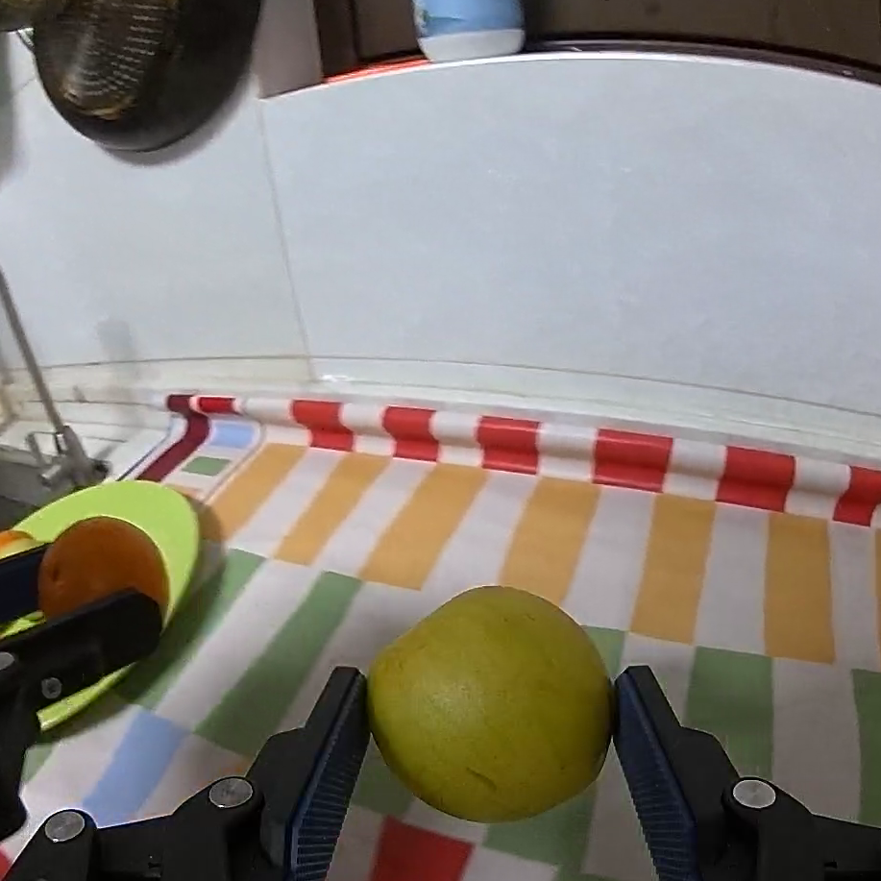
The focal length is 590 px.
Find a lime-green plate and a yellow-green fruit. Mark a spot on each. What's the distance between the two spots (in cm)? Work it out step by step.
Lime-green plate: pixel (148, 506), depth ~ 34.8 cm
Yellow-green fruit: pixel (490, 706), depth ~ 10.0 cm
Difference in the image plane ~ 23.2 cm
Depth difference = 34.8 - 10.0 = 24.8 cm
Straight-line distance = sqrt(difference in the image plane**2 + depth difference**2) = sqrt(23.2**2 + 24.8**2) = 34.0 cm
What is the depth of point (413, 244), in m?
0.316
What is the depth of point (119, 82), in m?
0.237
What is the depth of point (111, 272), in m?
0.394
